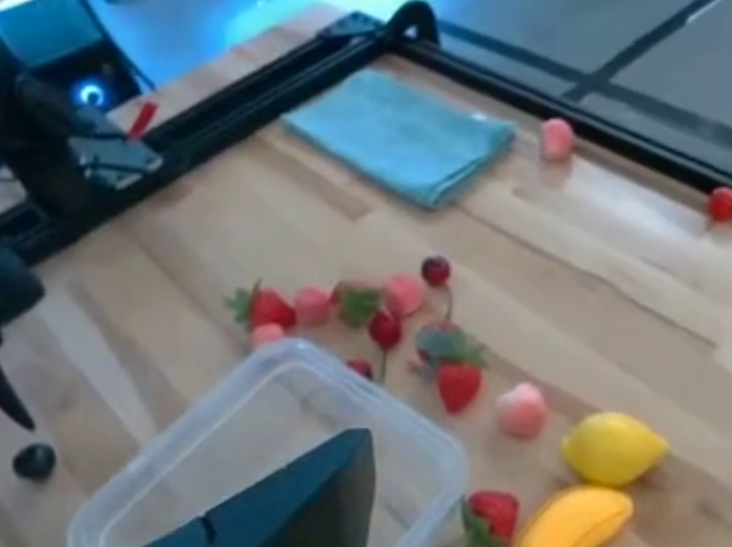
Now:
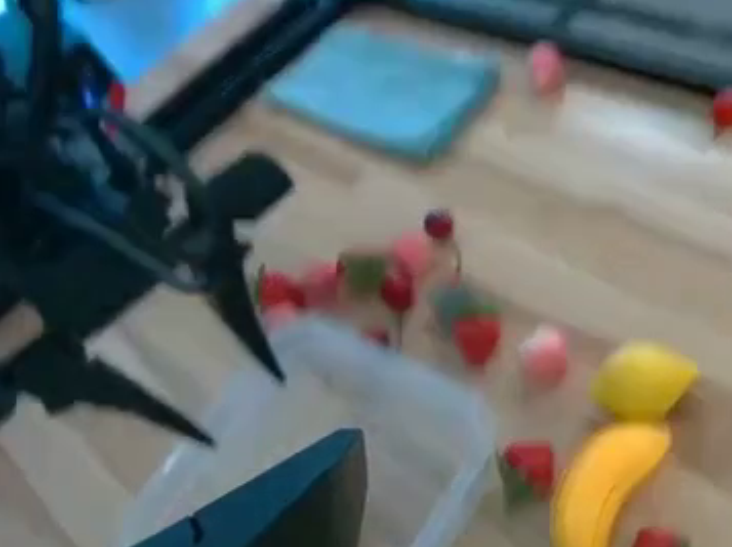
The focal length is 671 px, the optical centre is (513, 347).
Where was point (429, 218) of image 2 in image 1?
[427, 262]
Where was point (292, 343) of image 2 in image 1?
[275, 362]
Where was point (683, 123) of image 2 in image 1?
[680, 211]
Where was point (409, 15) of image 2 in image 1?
[432, 71]
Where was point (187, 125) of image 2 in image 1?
[205, 139]
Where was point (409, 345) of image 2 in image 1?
[390, 381]
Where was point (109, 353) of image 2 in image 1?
[88, 347]
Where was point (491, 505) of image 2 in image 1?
out of view
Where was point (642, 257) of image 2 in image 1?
[626, 329]
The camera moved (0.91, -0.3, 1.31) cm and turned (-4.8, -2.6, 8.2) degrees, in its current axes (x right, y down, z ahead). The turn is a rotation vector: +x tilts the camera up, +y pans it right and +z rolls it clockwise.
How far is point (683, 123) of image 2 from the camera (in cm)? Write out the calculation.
In image 1: (680, 211)
Lens distortion: small
Corrected for the turn = (680, 211) rotated by (4.8, 2.6, -8.2) degrees = (691, 124)
Shift in x = 691 - 683 = 8 px, too small to triangulate
Depth by eye ≈ 52.0 cm
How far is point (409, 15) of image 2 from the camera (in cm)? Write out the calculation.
In image 1: (432, 71)
Lens distortion: small
Corrected for the turn = (432, 71) rotated by (4.8, 2.6, -8.2) degrees = (416, 18)
Shift in x = 416 - 409 = 7 px, too small to triangulate
Depth by eye ≈ 69.4 cm
